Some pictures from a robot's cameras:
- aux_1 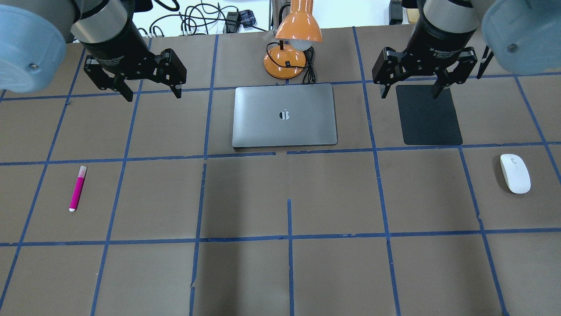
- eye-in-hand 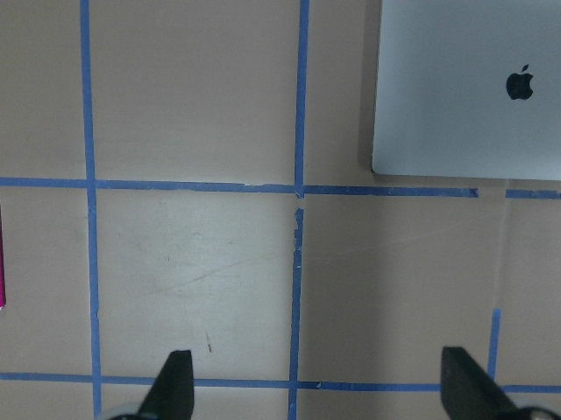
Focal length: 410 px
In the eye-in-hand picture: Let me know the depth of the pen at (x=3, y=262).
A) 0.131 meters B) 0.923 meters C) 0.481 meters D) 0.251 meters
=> C)
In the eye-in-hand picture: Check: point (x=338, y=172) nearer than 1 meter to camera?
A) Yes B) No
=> A)
